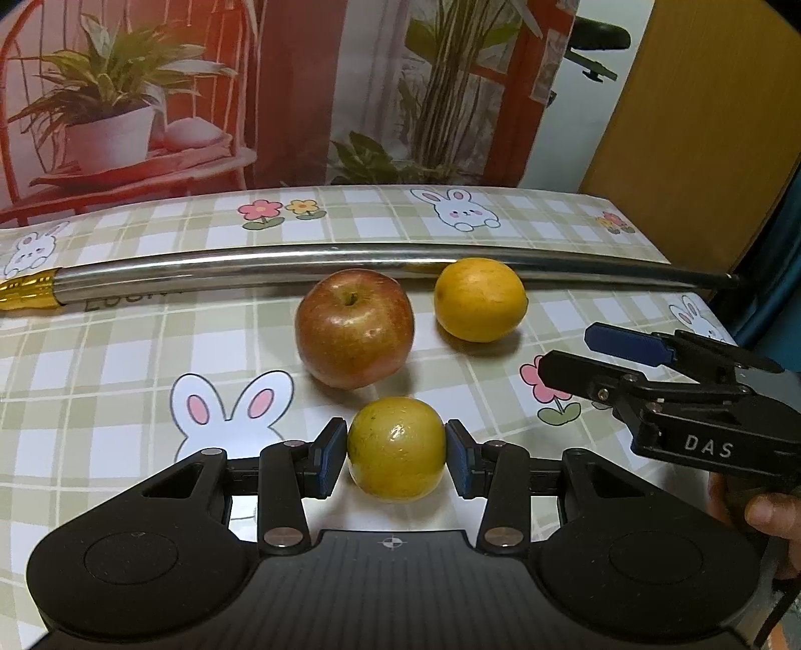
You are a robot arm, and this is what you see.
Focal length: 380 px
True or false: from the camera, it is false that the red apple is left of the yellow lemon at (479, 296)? False.
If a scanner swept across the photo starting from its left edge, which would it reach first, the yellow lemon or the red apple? The red apple.
